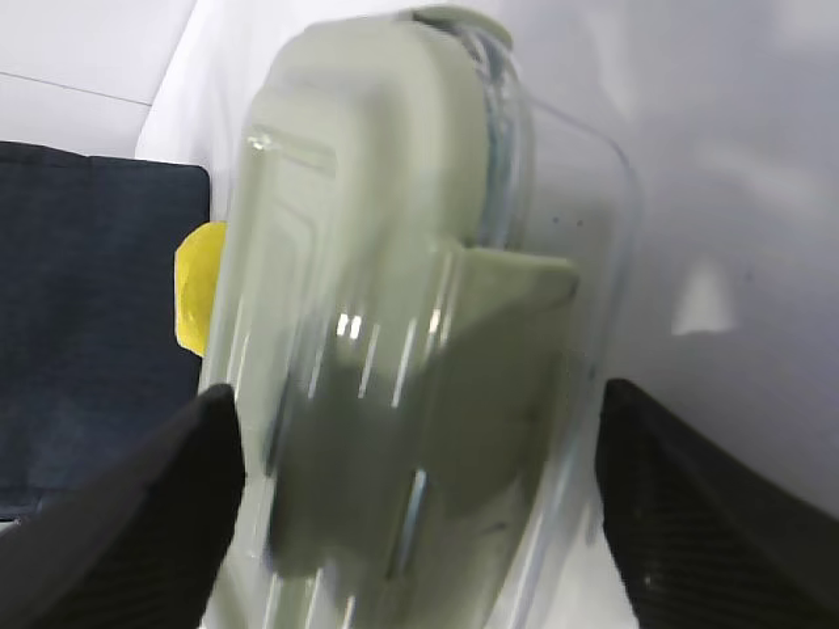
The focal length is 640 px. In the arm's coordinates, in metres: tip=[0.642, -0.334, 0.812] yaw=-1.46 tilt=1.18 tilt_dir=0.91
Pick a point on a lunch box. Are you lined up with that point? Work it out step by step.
Lunch box: at (395, 329)
Spot straight below the gripper: (416, 425)
Error right in the image: about 0.027 m (as if seen from straight overhead; perspective puts the point's pixel left of the landing spot)
Error up in the image: about 0.011 m
Image right, in the arm's axes = (cos(yaw), sin(yaw)) = (cos(-1.46), sin(-1.46)) = (0.111, -0.994)
Image up, in the arm's axes = (-sin(yaw), cos(yaw)) = (0.994, 0.111)
Move = error right * image right + error up * image up = 0.027 * (0.111, -0.994) + 0.011 * (0.994, 0.111) = (0.014, -0.026) m
Target = tip + move = (0.642, -0.334) + (0.014, -0.026) = (0.656, -0.360) m
Distance to move = sqrt(0.014^2 + (-0.026)^2) = 0.030 m
Lined up (within 0.02 m)? 0.030 >= 0.02, so no
